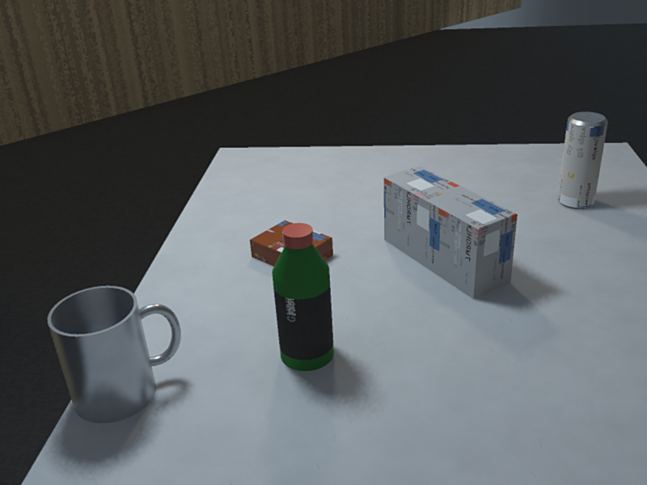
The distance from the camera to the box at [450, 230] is 819 mm.
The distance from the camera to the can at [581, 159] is 966 mm.
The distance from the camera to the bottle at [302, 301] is 678 mm.
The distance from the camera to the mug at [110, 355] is 635 mm.
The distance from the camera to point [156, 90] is 3833 mm.
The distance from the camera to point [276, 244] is 904 mm.
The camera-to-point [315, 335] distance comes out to 702 mm.
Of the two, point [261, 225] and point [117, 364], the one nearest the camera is point [117, 364].
